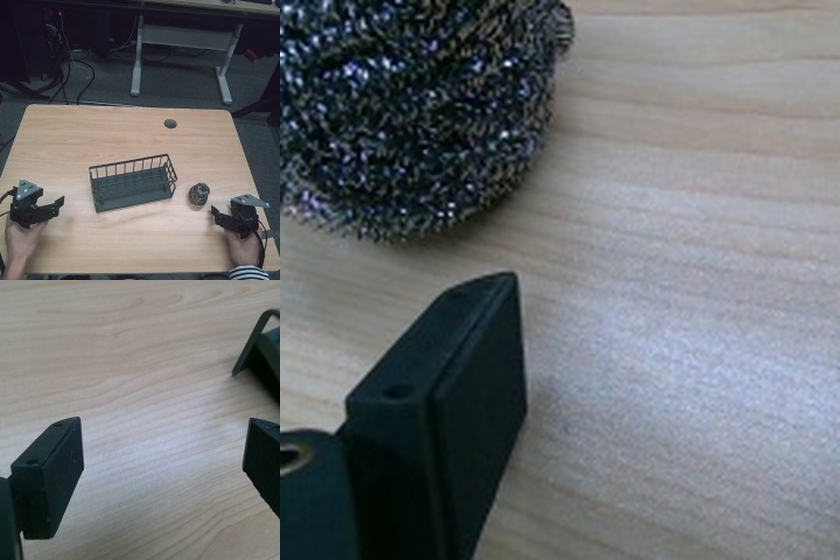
**Compute the norm of the vector from the point at (x=838, y=329) to the scourer at (x=369, y=67). I need it in centimeters. Leave out the unit.**
8.1

**I'm wondering how far the point at (x=325, y=361) is from the point at (x=772, y=167). I need it in centimeters. Leave out the unit.**
8.7

**Please give distance of the point at (x=510, y=63) from the point at (x=557, y=220). I need it in centimeters. Leave out the unit.**
3.0

